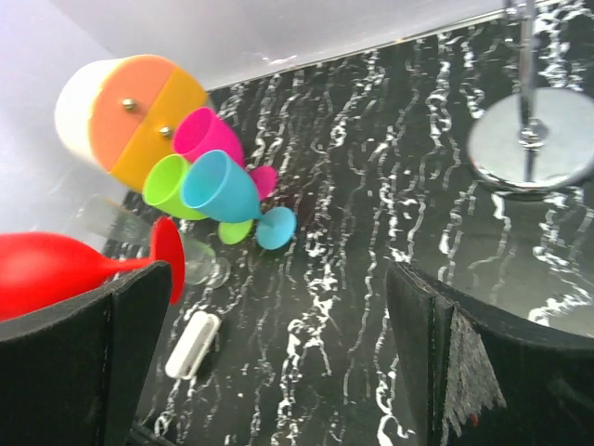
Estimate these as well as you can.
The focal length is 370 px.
**Question:** Camera distance of the spot at pixel (25, 381) in centimeters? No need to be exact. Spell it out.
**Answer:** Seven centimetres

**Question:** Camera distance of the spot at pixel (560, 356) in centimeters? No need to be exact. Spell it out.
**Answer:** Six centimetres

**Question:** Camera distance of the spot at pixel (417, 352) in centimeters? No need to be exact. Spell it out.
**Answer:** Eleven centimetres

**Question:** Camera distance of the spot at pixel (70, 114) in centimeters? No need to be exact. Spell it out.
**Answer:** Sixty-one centimetres

